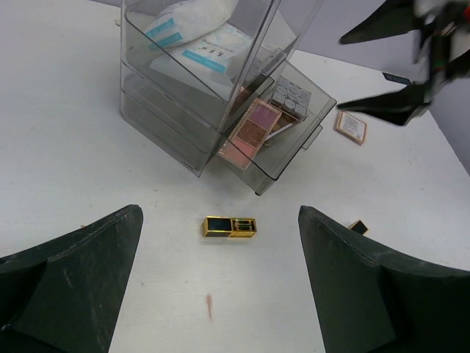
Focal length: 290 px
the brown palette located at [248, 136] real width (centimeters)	4.5
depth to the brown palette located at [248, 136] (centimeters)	41.7
